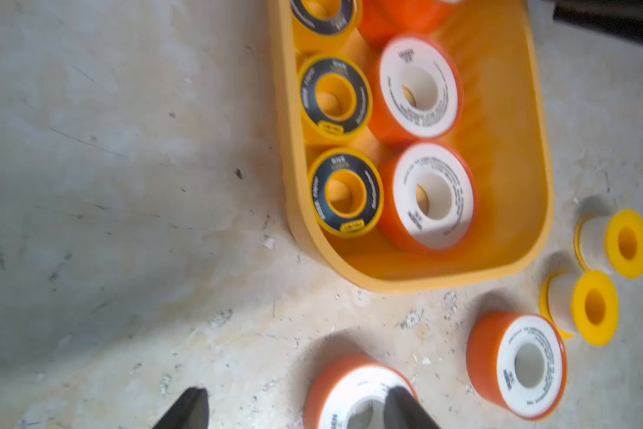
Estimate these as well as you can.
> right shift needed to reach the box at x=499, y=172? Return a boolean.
true
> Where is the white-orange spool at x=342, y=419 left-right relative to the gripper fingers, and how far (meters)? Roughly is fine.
0.02 meters right, approximately.
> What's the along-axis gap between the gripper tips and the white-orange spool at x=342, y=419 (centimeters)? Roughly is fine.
The white-orange spool at x=342, y=419 is 4 centimeters ahead.
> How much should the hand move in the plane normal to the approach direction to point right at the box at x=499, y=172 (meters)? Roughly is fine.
Move the gripper 0.13 meters right and 0.03 meters up.
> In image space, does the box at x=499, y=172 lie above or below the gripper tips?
In the 2D image, the box at x=499, y=172 is above the gripper tips.
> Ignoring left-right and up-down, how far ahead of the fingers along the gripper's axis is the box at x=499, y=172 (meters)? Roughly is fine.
That'd be 0.13 meters.
